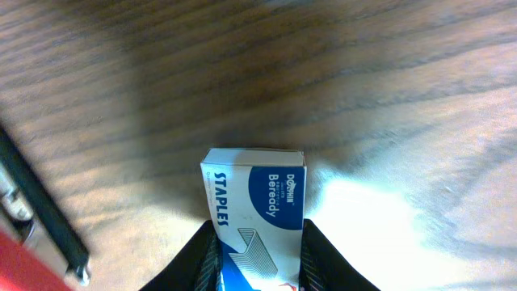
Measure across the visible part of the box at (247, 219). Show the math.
Real size ≈ 2.7 cm
Endpoints: (212, 219), (302, 219)
Size in pixels = 302 - 212 = 90 px
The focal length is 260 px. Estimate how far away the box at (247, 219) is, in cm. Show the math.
Distance = focal length × real size / size in pixels = 260 × 2.7 / 90 = 7.8 cm
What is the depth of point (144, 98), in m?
0.087
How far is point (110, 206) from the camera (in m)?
0.105
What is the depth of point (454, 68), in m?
0.078
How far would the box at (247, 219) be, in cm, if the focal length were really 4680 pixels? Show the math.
Distance = focal length × real size / size in pixels = 4680 × 2.7 / 90 = 140.4 cm
